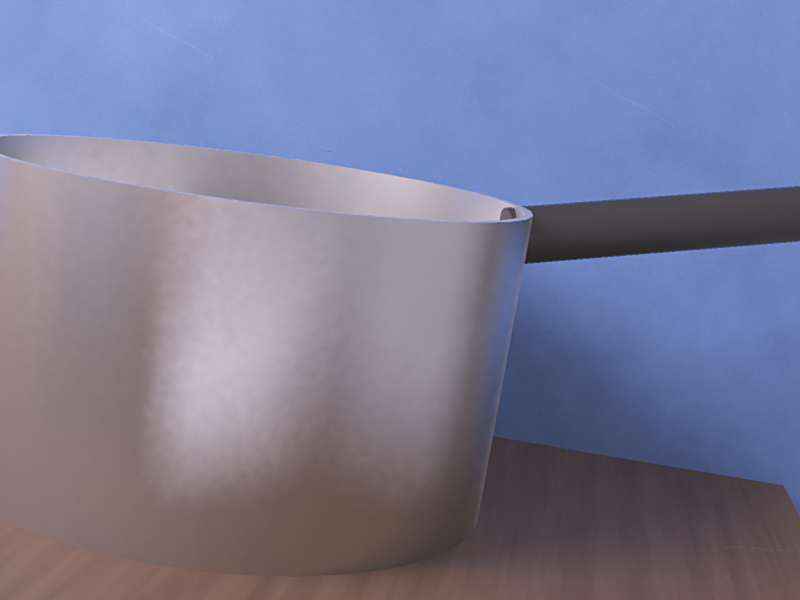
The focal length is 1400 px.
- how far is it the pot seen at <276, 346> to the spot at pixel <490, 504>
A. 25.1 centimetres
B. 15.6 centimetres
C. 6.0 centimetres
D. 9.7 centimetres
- B
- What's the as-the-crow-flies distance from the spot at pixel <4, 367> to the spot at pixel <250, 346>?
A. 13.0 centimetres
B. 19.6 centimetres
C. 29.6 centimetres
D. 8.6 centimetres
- D
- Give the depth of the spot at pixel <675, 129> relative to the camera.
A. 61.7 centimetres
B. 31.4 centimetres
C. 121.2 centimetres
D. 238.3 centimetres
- A
